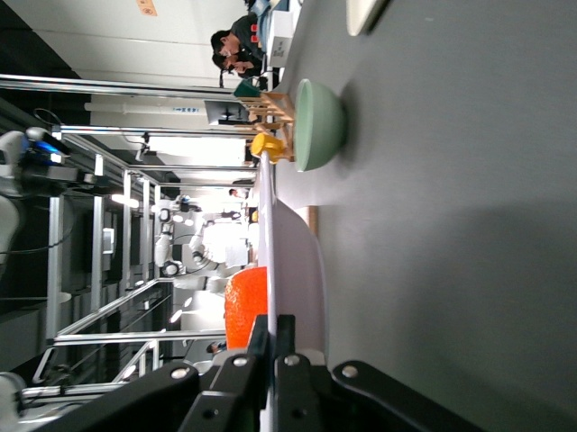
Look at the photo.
In this image, the depth of the point at 416,211 is roughly 29 centimeters.
The distance of the point at 143,144 from the point at 277,23 is about 119 centimeters.
The camera depth at the point at 143,144 is 197 centimeters.
Of the point at 471,404 and the point at 554,280, the one in front from the camera's view is the point at 554,280.
Of the point at 161,381 and the point at 277,23, nearest the camera position is the point at 161,381.
Measured point to point, the point at 416,211 and the point at 471,404 are 14 centimeters apart.
